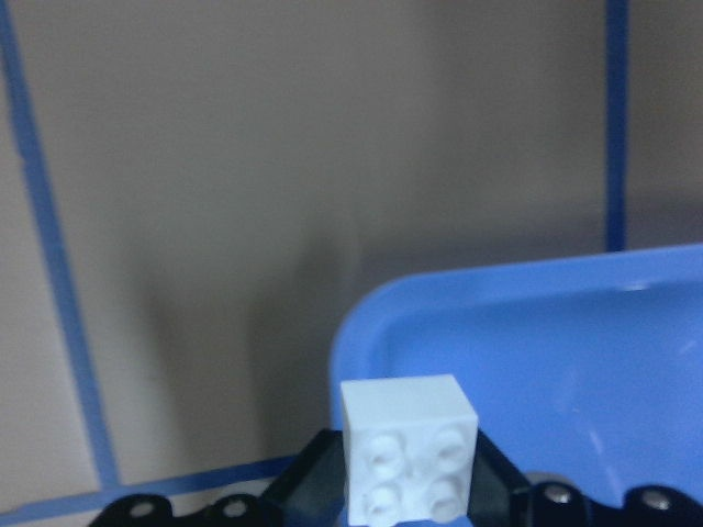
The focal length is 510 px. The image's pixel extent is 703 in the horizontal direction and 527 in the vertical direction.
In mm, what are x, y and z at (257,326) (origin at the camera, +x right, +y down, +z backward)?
(-41, 26, -215)

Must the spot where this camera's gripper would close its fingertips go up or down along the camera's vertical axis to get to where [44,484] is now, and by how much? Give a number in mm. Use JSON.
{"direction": "down", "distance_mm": 38}

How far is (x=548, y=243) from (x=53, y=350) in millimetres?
212

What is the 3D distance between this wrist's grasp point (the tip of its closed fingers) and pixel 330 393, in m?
0.068

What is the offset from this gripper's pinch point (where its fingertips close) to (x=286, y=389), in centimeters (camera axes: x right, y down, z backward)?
(-4.2, -0.3, -6.2)

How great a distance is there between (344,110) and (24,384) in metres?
0.172

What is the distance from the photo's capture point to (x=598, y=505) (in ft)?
0.339

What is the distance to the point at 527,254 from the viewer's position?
0.721ft

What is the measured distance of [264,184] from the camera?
20.2cm

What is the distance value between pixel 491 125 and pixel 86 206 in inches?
6.41

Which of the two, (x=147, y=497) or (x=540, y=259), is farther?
(x=540, y=259)

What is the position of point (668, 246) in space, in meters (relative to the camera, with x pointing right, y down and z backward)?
(0.140, -0.009, -0.227)

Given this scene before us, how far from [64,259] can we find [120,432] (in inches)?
3.06

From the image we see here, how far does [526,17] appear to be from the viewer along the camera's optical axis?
198mm

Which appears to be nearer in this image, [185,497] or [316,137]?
[316,137]

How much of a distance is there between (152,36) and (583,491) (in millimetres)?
275

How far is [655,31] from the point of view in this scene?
20.4cm

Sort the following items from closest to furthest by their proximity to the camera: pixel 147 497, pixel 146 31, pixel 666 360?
pixel 147 497 < pixel 146 31 < pixel 666 360

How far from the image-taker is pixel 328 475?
12.1 cm

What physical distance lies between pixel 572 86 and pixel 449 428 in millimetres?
154

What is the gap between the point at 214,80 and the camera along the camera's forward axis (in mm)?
191

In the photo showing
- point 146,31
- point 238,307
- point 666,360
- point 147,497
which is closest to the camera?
point 147,497

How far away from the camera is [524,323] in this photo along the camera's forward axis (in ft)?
0.726

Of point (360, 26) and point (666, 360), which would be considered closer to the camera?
point (360, 26)

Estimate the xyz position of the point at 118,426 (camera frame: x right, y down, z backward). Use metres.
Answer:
(-0.102, 0.069, -0.219)

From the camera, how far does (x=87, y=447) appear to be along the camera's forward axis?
0.719 feet

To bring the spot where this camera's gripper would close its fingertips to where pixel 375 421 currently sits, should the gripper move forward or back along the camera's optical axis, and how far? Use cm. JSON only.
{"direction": "back", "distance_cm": 3.9}
